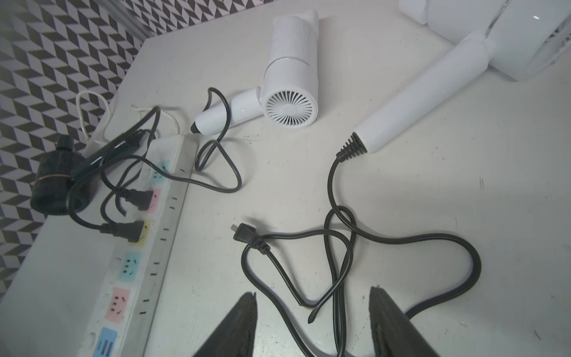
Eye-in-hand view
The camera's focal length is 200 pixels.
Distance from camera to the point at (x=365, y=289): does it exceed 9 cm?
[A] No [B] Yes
[B]
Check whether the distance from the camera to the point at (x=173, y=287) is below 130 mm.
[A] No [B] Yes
[A]
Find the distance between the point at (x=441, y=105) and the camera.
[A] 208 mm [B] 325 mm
[A]
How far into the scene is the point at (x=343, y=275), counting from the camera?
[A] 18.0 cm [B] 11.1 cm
[A]
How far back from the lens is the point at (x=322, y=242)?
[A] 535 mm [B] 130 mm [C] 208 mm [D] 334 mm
[C]
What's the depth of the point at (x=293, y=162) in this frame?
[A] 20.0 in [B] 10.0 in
[B]
